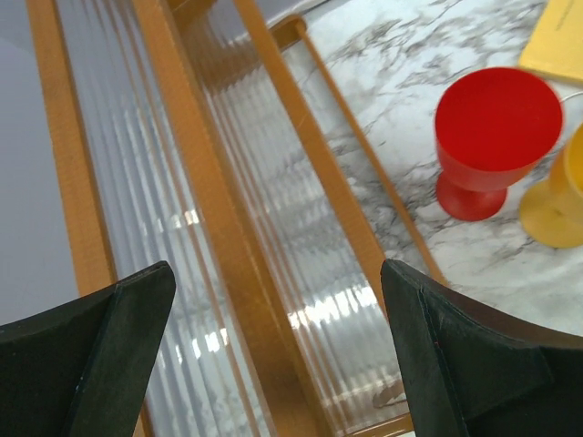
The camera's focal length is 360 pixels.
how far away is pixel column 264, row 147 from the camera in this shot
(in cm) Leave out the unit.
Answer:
51.5
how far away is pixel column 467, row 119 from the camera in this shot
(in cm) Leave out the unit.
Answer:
26.3
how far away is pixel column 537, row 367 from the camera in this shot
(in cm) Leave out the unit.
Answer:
5.6
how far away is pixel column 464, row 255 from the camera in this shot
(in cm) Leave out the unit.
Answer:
39.5
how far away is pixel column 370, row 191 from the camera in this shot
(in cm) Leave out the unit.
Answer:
44.7
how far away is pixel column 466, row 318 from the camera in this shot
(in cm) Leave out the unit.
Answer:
8.4
